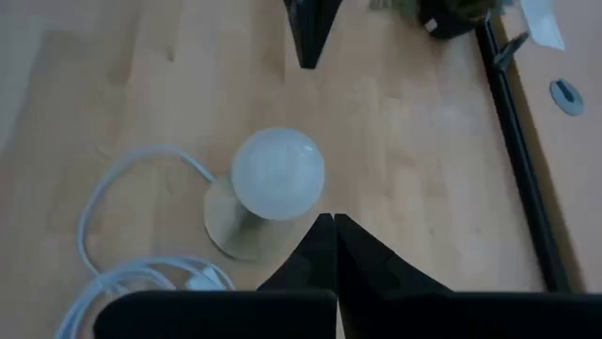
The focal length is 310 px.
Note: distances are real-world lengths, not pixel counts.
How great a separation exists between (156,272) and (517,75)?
61.7 centimetres

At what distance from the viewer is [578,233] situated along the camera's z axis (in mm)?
441

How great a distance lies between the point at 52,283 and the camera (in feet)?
0.821

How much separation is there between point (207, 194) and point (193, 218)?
2.8cm

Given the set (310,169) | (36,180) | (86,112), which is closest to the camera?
(310,169)

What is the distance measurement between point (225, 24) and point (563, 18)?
69.9cm

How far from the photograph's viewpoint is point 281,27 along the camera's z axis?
0.406 meters

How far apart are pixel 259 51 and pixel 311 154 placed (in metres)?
0.242

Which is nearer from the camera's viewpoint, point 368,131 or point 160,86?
point 160,86

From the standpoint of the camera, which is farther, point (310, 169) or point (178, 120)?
point (178, 120)

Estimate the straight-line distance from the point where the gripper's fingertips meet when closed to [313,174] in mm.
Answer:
85

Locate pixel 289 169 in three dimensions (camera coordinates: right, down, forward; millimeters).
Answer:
(-8, -1, 187)

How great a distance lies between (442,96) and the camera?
45.4cm

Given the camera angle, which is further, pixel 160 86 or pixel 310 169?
pixel 160 86

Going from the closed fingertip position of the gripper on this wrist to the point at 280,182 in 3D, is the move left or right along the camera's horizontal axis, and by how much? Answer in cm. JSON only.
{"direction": "left", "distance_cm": 2.4}

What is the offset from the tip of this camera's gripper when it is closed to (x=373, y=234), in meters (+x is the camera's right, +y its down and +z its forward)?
(0.070, 0.053, 0.240)

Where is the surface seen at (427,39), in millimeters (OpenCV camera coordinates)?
(198, -211, 486)

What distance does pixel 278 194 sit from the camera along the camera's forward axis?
186 mm

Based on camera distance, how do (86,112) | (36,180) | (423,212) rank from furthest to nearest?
(423,212) → (86,112) → (36,180)

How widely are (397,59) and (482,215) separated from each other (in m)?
0.248

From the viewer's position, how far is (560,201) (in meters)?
0.454

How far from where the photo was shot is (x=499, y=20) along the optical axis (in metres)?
0.553

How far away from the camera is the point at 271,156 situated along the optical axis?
0.188m

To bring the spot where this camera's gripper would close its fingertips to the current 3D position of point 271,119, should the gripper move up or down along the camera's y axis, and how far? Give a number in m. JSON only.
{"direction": "up", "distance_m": 0.079}

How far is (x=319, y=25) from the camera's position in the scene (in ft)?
0.668

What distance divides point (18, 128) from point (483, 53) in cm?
63.1

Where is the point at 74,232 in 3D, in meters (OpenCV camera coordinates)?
(-0.201, 0.053, 0.266)
